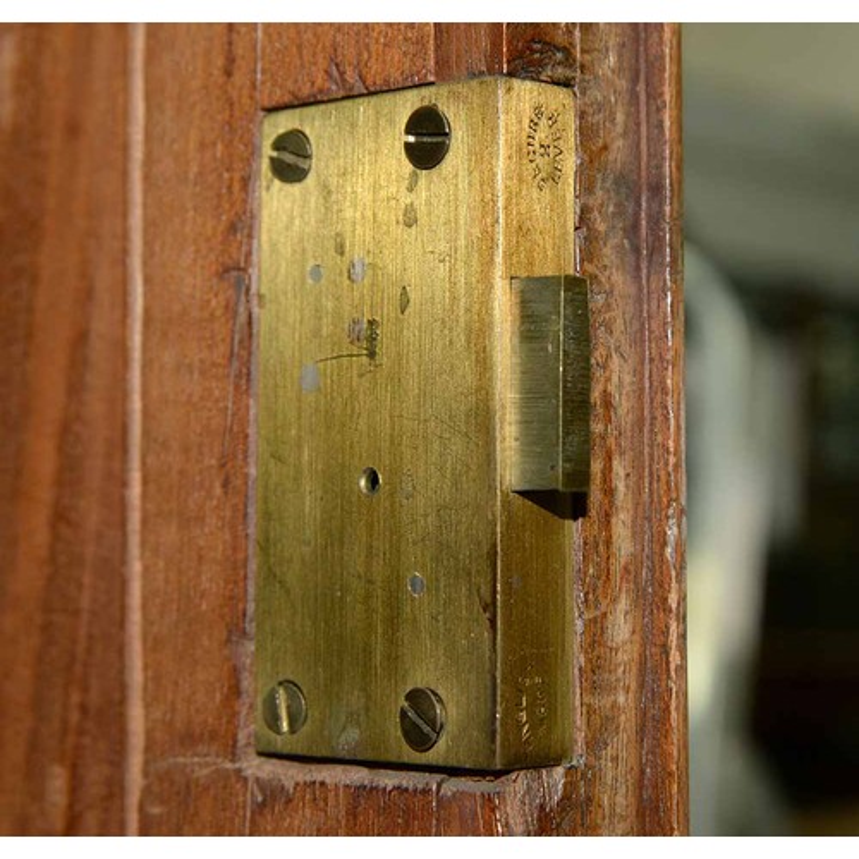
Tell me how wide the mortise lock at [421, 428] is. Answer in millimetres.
~36 millimetres
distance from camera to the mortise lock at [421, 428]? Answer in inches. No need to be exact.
~11 inches
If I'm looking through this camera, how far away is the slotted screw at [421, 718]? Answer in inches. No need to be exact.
~11 inches
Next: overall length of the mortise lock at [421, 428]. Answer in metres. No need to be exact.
~0.07 metres
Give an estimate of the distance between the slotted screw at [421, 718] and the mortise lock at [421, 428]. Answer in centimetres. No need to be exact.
~3 centimetres
